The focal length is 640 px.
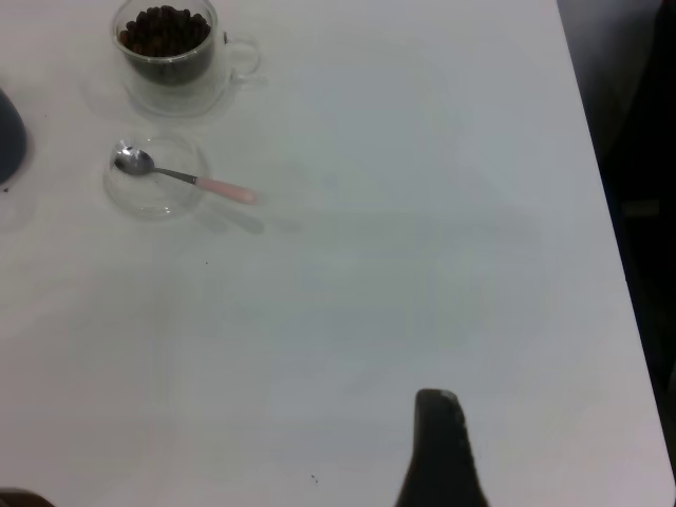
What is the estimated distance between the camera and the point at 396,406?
1.515 ft

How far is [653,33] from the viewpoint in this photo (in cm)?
86.1

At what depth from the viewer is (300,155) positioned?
1.836 ft

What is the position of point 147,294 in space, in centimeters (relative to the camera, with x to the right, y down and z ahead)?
(-14.2, 2.7, 49.3)

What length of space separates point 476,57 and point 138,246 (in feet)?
1.189

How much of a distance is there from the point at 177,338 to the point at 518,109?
36.5 cm

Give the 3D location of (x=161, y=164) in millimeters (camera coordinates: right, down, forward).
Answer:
(-145, -81, 547)

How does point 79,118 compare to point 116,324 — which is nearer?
point 116,324

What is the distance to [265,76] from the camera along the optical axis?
60.0 cm

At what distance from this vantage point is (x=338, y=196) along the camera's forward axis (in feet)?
1.777

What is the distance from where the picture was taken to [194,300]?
49.3 cm

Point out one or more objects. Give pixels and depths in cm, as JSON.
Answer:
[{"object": "spoon", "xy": [185, 175], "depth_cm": 54.0}]

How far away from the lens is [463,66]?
24.24 inches

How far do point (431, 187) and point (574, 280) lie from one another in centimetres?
13.8

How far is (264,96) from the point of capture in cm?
58.8

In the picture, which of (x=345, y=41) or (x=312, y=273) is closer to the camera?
(x=312, y=273)

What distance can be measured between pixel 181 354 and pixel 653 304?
0.652 metres

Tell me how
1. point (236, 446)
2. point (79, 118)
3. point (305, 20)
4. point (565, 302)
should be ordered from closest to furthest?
point (236, 446) < point (565, 302) < point (79, 118) < point (305, 20)
